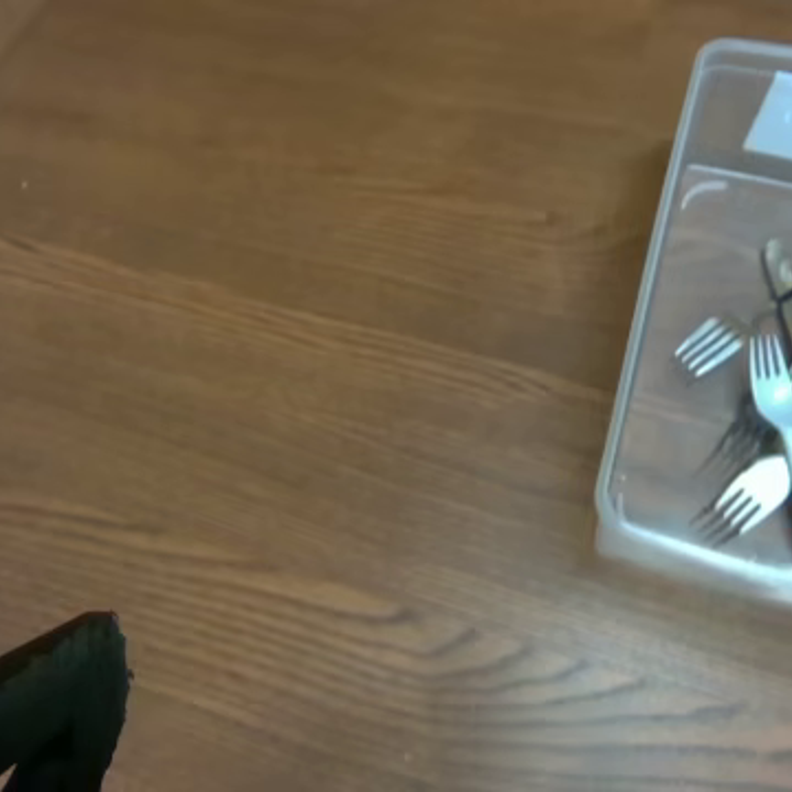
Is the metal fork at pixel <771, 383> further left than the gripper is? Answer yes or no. no
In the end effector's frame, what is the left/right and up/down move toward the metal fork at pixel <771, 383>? right: 174 mm, down: 106 mm
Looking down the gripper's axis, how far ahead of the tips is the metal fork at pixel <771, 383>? 313 mm
